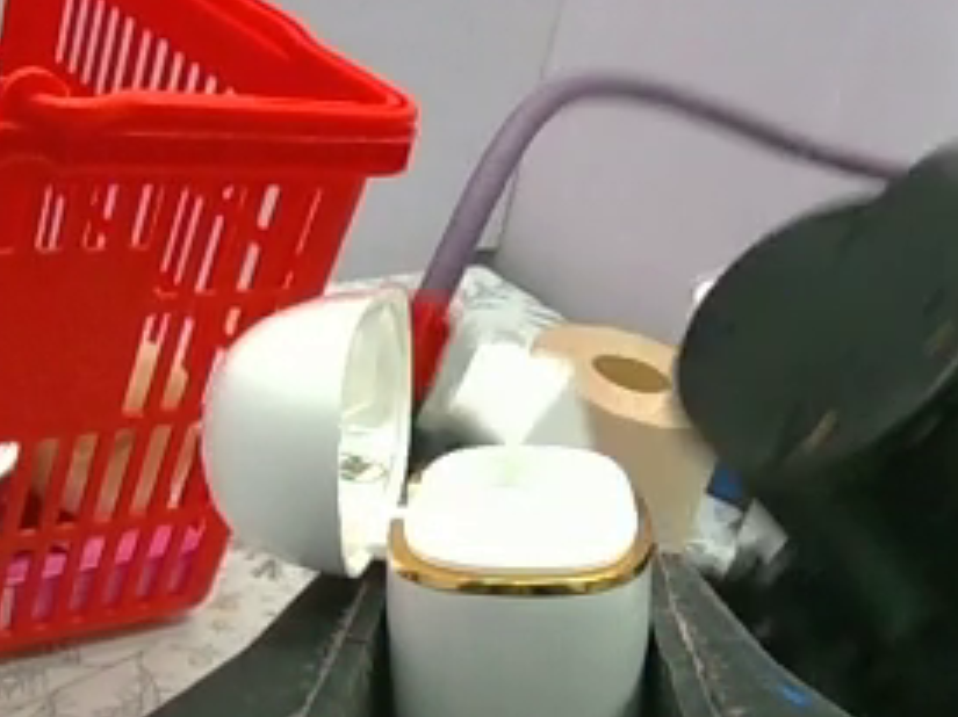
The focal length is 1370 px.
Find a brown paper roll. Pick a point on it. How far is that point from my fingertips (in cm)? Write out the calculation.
Where the fingertips would meet: pixel (520, 578), depth ≈ 14.9 cm
Brown paper roll: pixel (625, 374), depth ≈ 70.0 cm
Forward = object depth - fingertip depth = 70.0 - 14.9 = 55.1 cm
Right of the fingertips ≈ 4.8 cm
Down from the fingertips ≈ -3.8 cm
Straight-line distance = sqrt(forward^2 + right^2 + down^2) = sqrt(55.1^2 + 4.8^2 + (-3.8)^2) = 55.4 cm
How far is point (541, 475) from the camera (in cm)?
12.7
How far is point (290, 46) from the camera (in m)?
0.54
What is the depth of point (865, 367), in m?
0.20
